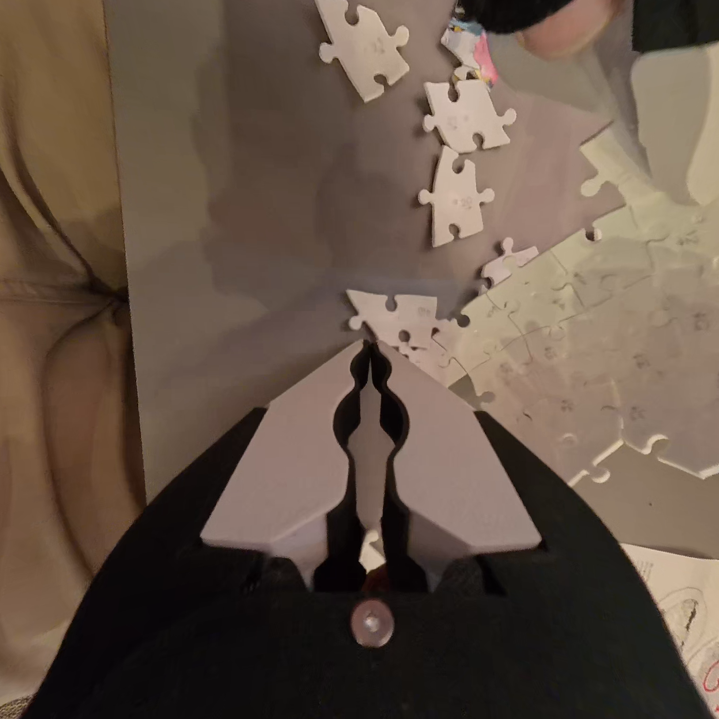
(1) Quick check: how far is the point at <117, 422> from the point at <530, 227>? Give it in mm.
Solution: 207 millimeters
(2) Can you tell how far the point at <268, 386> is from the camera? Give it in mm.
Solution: 149 millimeters
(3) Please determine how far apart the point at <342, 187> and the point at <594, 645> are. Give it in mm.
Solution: 156 millimeters
